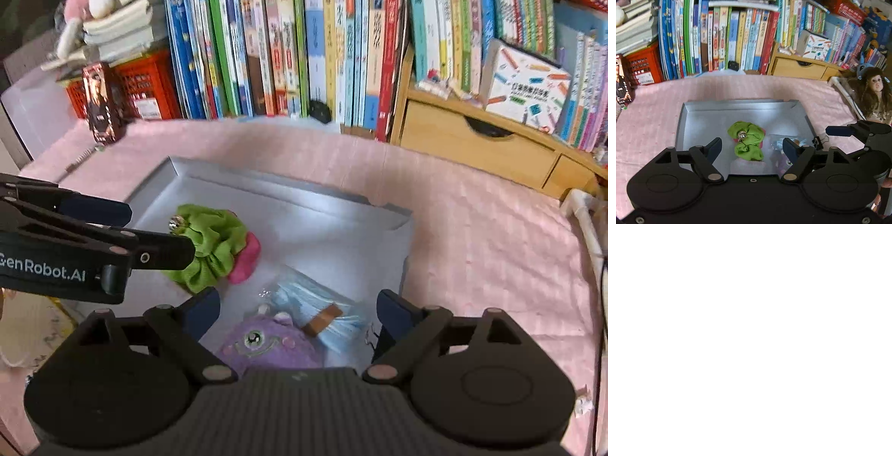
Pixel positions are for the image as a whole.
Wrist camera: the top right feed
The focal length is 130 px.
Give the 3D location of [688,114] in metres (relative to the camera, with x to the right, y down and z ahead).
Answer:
(-0.154, 0.014, 0.280)

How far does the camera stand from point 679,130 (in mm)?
225

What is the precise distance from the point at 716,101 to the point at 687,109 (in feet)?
0.241

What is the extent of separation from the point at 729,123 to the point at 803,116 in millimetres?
186

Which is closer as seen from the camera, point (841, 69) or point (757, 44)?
point (757, 44)

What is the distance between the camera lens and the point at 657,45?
0.854ft

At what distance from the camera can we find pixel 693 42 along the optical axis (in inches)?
12.64

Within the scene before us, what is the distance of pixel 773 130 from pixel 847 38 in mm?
528

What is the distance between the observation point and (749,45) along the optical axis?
0.388 metres

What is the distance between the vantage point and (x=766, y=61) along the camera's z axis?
0.412 m

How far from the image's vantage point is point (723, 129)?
0.899ft

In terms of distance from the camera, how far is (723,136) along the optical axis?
26.3cm

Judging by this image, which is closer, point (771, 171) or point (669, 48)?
point (771, 171)

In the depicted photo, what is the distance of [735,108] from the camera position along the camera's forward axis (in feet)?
1.016

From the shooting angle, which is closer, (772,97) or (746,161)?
(746,161)

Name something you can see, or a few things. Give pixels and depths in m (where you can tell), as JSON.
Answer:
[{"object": "green scrunchie", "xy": [749, 137], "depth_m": 0.200}, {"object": "black binder clip", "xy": [819, 141], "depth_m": 0.258}, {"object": "doll", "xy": [875, 96]}, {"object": "pink cloth", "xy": [650, 120], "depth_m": 0.248}, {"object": "orange crate", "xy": [642, 69]}, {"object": "grey tray", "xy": [736, 107], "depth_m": 0.309}]

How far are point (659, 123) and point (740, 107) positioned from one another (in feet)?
0.684

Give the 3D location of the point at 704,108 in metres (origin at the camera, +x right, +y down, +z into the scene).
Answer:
(-0.115, -0.002, 0.290)
